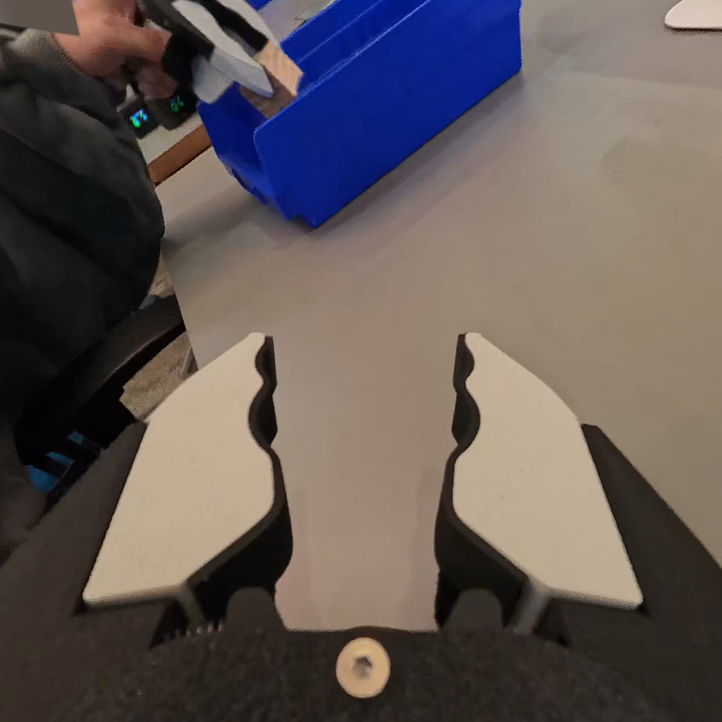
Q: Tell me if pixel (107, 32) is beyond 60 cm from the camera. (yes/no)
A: no
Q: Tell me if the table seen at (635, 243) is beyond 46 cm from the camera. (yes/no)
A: no
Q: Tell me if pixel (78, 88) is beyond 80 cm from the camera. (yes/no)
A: no
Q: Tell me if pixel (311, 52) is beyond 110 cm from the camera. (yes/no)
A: no
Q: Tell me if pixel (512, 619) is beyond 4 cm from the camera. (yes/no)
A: yes
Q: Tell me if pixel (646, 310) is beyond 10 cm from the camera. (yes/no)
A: yes
